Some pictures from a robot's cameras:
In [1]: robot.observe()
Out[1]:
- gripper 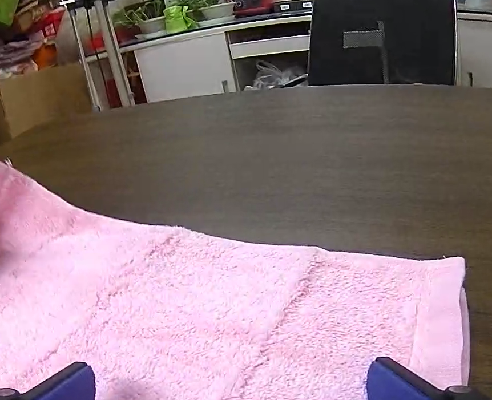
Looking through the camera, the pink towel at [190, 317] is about 8 in away.
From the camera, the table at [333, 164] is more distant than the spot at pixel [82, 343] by 6 in.
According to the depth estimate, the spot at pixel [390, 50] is 41 in from the camera.
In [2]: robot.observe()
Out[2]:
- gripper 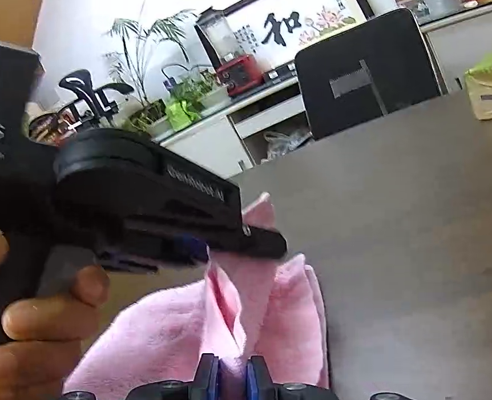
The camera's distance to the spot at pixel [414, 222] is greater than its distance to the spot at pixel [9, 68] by 5 in.
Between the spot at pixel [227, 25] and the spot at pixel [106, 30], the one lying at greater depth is the spot at pixel [106, 30].
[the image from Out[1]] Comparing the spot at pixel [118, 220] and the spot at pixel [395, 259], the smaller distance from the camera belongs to the spot at pixel [395, 259].
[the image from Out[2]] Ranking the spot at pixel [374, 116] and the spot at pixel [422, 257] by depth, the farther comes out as the spot at pixel [374, 116].
